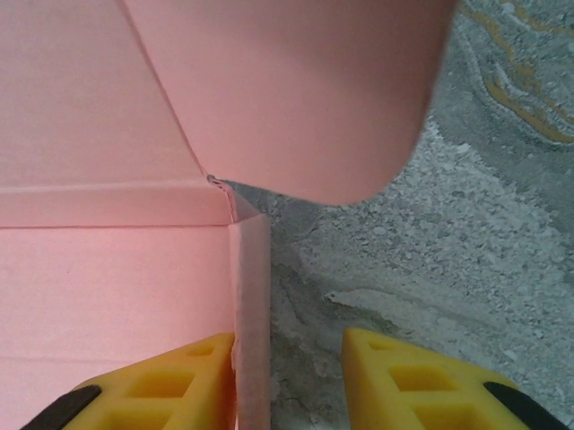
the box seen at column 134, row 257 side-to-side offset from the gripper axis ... Left by 4.7 cm.
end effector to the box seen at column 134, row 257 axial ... 2.0 cm.
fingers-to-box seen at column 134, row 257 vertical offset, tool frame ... Up by 1.6 cm.
